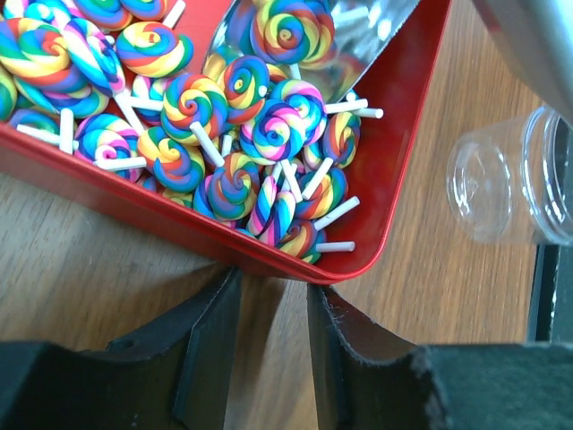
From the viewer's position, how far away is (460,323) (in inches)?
8.85

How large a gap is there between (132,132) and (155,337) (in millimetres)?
78

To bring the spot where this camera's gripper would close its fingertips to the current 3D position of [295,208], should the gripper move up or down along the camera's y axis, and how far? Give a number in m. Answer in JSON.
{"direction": "up", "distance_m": 0.028}

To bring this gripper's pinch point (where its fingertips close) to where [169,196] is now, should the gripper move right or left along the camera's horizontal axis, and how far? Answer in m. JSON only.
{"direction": "left", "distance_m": 0.038}

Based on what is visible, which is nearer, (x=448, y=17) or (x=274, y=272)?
(x=274, y=272)

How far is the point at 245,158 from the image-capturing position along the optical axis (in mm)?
132

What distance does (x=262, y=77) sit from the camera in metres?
0.129

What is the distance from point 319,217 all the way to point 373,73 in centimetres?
7.7

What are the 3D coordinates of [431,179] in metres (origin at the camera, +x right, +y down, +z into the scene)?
(0.088, -0.024, 0.221)

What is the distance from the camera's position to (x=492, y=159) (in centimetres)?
20.9

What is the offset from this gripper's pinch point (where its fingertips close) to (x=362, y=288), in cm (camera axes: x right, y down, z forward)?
(4.6, 1.4, 3.8)

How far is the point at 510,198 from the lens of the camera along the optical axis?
196 mm

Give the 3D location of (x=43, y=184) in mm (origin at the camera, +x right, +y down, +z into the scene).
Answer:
(-79, -11, 110)

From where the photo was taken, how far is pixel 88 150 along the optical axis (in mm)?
117

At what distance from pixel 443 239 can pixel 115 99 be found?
196mm

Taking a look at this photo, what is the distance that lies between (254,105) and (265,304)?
0.086 m

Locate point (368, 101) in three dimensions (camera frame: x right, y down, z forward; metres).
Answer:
(0.035, -0.054, 0.161)

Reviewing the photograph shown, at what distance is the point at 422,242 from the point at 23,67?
20.3 cm

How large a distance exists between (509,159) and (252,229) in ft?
0.513

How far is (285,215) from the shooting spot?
0.428ft

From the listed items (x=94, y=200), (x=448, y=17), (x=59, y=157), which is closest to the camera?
(x=59, y=157)

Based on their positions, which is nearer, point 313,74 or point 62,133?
point 62,133

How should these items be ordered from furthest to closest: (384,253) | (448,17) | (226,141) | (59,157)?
(448,17) → (384,253) → (226,141) → (59,157)

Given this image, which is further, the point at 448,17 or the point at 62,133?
the point at 448,17

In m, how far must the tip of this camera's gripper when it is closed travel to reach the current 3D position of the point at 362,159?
0.063

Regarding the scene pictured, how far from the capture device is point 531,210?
7.37 inches

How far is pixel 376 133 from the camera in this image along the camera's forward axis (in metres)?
0.151
